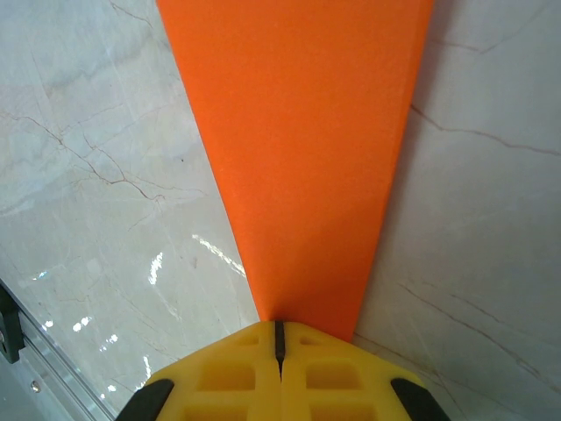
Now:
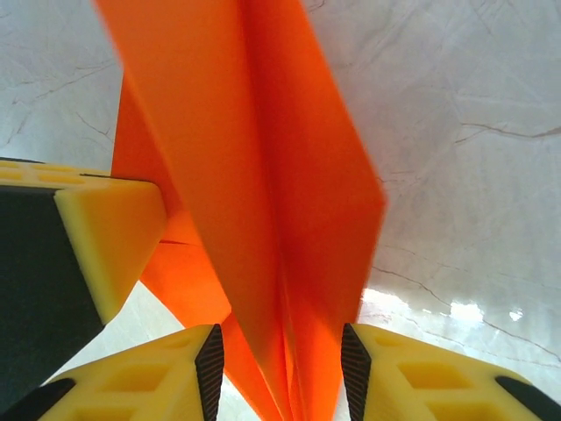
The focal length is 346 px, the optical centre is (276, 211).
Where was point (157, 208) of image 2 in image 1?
moved
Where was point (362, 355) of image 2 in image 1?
on the gripper
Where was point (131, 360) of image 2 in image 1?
on the gripper
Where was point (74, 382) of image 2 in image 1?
on the gripper
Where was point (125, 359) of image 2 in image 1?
on the gripper
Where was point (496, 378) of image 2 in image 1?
on the gripper
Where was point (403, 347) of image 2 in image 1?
on the gripper
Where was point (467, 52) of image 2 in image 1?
out of view
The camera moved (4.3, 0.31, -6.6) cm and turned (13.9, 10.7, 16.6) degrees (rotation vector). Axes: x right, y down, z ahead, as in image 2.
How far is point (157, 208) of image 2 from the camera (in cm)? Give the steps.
In image 1: it moved, so can't triangulate
Depth by eye ≈ 10.6 cm
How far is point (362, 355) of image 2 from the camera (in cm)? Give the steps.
In image 1: it moves with the camera, so can't triangulate
Depth by eye ≈ 7.3 cm
